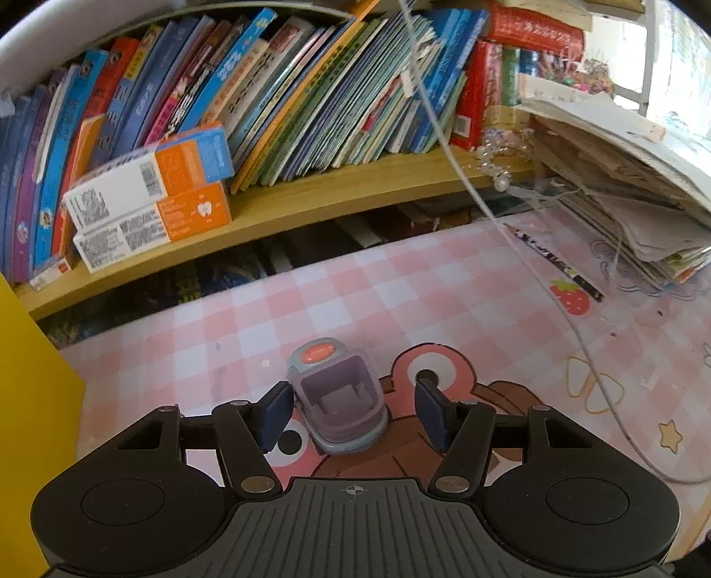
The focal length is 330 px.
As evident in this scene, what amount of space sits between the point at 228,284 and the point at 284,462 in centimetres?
25.5

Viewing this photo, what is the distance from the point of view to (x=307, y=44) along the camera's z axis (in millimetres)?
232

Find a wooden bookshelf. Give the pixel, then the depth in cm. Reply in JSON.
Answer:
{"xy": [333, 196], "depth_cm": 28.0}

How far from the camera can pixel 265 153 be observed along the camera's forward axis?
283 millimetres

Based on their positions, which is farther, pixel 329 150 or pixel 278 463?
pixel 329 150

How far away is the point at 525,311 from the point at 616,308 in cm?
9.4

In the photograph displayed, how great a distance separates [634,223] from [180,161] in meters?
0.376

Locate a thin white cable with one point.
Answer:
(544, 288)

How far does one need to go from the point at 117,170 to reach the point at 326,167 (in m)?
0.198

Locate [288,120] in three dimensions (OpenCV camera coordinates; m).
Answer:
(-0.063, -0.172, 0.267)

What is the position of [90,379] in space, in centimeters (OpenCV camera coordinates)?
(-21.1, 5.7, 19.6)

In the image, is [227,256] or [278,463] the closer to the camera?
[278,463]

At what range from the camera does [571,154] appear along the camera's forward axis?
10.89 inches

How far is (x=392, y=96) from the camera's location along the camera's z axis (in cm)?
28.8

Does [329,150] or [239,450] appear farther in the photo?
[329,150]

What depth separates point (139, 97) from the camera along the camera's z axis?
199 millimetres

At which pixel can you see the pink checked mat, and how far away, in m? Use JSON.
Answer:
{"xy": [311, 303], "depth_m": 0.242}

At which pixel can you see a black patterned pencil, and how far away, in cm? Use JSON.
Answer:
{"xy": [556, 262], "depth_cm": 25.6}

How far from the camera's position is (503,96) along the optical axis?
0.330 meters

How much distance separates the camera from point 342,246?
0.413m

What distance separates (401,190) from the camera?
0.287 m
